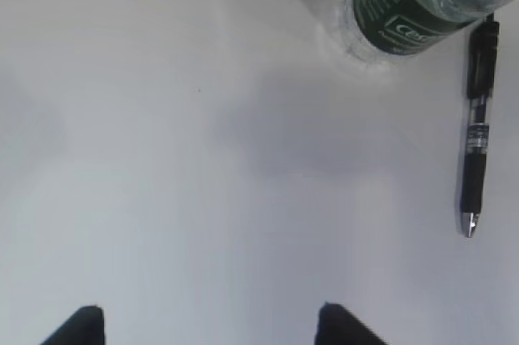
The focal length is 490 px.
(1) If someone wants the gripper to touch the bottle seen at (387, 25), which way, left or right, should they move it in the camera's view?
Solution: Right.
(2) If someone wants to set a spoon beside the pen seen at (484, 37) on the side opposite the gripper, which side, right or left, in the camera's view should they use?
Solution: Right.
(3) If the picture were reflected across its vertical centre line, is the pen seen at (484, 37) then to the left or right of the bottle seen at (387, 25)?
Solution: Left.
